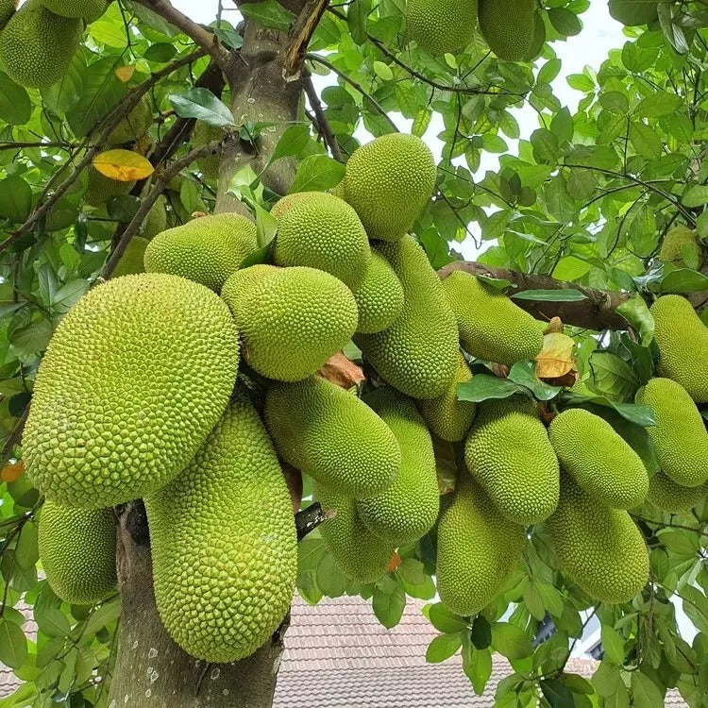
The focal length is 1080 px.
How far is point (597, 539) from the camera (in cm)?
205.1
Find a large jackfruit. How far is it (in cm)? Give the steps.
Position in the image: (225, 542)
Edges: (213, 661), (240, 398)
Apparent span = sqrt((240 - 213)^2 + (661 - 398)^2) = 264 px
Real span ≈ 36.8 cm
Depth = focal length * real span / apparent span = 1080 * 36.8 / 264 = 150.5 cm
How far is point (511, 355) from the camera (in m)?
2.17
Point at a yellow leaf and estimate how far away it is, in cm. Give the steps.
Position in the image: (123, 165)
Edges: (93, 161), (154, 170)
Apparent span = sqrt((154 - 93)^2 + (170 - 161)^2) = 62 px
Real span ≈ 13.7 cm
Depth = focal length * real span / apparent span = 1080 * 13.7 / 62 = 238.6 cm
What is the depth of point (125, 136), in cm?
287.4
